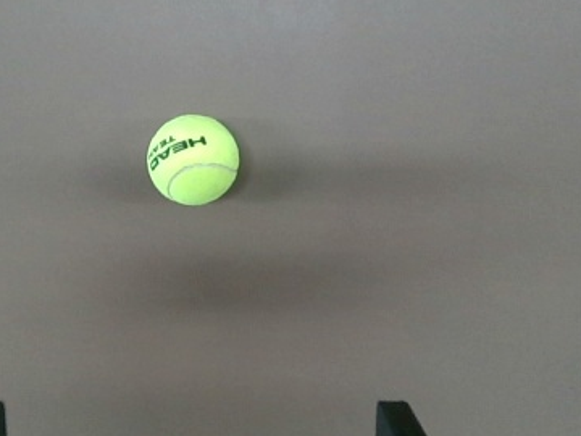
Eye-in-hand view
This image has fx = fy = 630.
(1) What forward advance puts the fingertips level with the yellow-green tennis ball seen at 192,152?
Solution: Roughly 27.3 cm ahead of the tips.
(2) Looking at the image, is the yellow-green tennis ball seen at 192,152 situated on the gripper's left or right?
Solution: My answer: left.
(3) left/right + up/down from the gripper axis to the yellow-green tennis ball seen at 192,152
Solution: Move the gripper 1.7 cm to the left and 5.4 cm up.
